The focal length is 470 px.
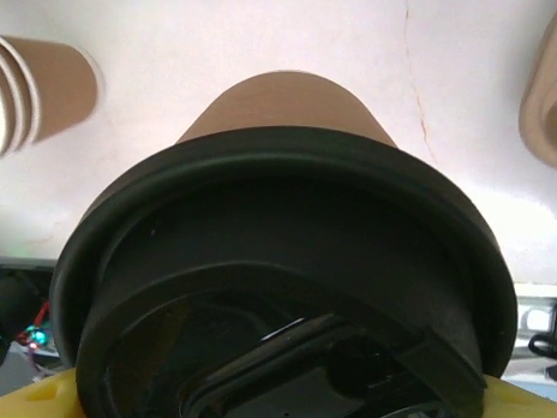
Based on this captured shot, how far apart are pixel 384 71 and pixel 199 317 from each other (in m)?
0.290

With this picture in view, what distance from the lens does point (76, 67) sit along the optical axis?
1.212ft

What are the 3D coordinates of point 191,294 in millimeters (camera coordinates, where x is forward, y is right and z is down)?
(71, -13, 13)

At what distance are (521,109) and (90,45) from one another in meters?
0.325

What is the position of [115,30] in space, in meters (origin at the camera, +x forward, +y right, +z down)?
(0.379, -0.129, -0.142)

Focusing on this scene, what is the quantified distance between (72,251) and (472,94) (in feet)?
0.982

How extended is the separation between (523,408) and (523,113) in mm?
226

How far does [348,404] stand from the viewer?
0.085 metres

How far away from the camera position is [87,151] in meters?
0.426

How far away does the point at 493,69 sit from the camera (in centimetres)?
30.9

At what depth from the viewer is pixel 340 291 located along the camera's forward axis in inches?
2.60

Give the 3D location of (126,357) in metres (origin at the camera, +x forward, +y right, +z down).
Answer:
(0.079, -0.026, 0.025)

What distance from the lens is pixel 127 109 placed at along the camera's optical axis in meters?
0.400

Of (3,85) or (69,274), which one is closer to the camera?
(69,274)

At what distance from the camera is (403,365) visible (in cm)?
7.8

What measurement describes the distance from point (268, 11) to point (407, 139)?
0.134m

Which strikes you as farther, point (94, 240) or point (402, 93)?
point (402, 93)

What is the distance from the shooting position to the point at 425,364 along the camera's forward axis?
2.84 inches

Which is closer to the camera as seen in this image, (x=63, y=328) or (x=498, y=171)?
(x=63, y=328)

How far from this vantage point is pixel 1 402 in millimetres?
76

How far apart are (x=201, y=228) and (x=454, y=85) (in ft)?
0.955
